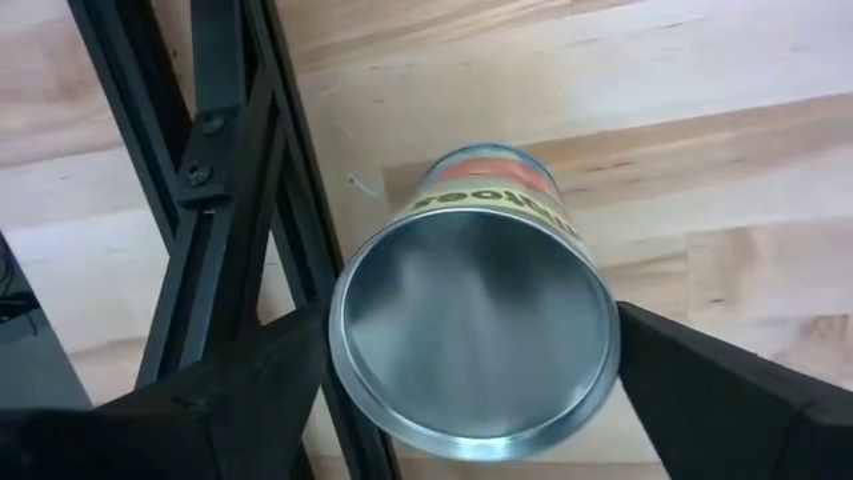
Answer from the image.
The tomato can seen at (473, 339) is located 8 mm from the end effector's fingertips.
